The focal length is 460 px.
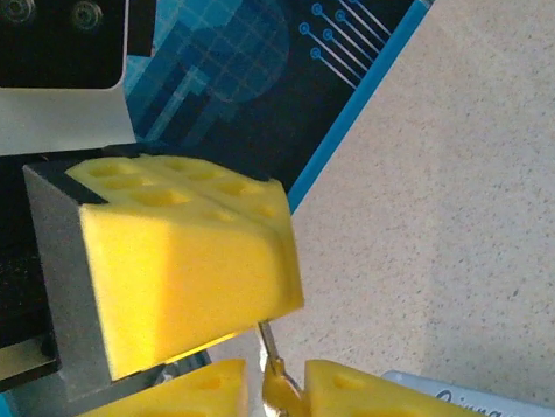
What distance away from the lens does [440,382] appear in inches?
11.60

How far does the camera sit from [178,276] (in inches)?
3.10

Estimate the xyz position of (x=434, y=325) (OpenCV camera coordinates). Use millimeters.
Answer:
(141, 105, 412)

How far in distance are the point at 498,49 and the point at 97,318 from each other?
0.58 metres

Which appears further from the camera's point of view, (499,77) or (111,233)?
(499,77)

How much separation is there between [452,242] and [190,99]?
0.45m

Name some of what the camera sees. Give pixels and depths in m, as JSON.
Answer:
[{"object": "key", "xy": [285, 400], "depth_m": 0.092}]

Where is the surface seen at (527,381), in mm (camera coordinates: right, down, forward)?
(179, 123, 326)

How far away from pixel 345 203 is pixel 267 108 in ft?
0.75

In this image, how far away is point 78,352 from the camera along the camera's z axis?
9.6cm

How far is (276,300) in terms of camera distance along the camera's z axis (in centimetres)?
7.9

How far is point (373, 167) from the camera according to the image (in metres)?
0.62

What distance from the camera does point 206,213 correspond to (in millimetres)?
84

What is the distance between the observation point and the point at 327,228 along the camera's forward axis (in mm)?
626

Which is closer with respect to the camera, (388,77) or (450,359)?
(450,359)

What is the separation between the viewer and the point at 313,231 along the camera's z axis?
65.0 centimetres

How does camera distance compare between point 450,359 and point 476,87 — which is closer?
point 450,359
